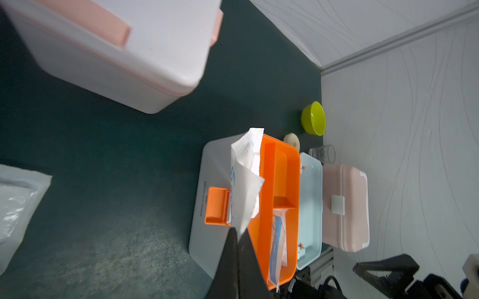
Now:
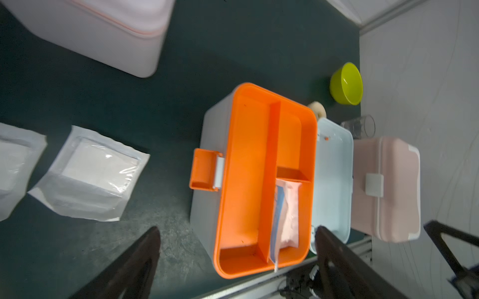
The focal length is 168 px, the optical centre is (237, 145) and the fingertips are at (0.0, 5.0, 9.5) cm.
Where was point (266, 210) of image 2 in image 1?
[265, 236]
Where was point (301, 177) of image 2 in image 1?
[288, 203]
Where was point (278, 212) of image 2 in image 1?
[277, 239]
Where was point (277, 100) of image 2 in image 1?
[272, 142]
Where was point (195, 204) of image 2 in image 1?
[194, 233]
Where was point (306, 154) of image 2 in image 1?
[292, 184]
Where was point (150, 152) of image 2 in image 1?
[152, 185]
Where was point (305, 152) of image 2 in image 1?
[290, 182]
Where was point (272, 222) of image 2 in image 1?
[271, 248]
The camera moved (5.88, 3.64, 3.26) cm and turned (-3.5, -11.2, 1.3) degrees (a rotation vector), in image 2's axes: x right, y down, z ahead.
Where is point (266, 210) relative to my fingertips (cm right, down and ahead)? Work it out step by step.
Same point in image 1: (265, 236)
Lens distortion: small
With the camera's turn undone = (265, 236) rotated by (3.5, 11.2, -1.3) degrees = (301, 227)
Shift in x = 301 - 266 = 35 px
Pixels from centre = 301 - 237 = 64 px
Depth = (focal length · move right - pixels from centre · move ahead) / shift = (168 · 5.88 - 64 · 3.26) / 35 = (987.84 - 208.64) / 35 = 779.2 / 35 = 22.3 cm
Right of the camera ≈ 3.9 cm
Down from the camera ≈ 8.1 cm
Offset = (right, down, depth) - fingertips = (3.9, 8.1, 22.3) - (0.0, 5.0, 9.5) = (3.9, 3.1, 12.8) cm
Between the fingers? no
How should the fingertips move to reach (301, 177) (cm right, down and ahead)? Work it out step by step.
Same point in image 1: (288, 203)
Lens distortion: small
With the camera's turn undone = (288, 203) rotated by (3.5, 11.2, -1.3) degrees = (327, 194)
Shift in x = 327 - 301 = 26 px
Pixels from centre = 327 - 237 = 90 px
Depth = (focal length · move right - pixels from centre · move ahead) / shift = (168 · 5.88 - 90 · 3.26) / 26 = (987.84 - 293.4) / 26 = 694.44 / 26 = 26.7 cm
Right of the camera ≈ 10.2 cm
Down from the camera ≈ 4.8 cm
Offset = (right, down, depth) - fingertips = (10.2, 4.8, 26.7) - (0.0, 5.0, 9.5) = (10.2, -0.2, 17.2) cm
Between the fingers? no
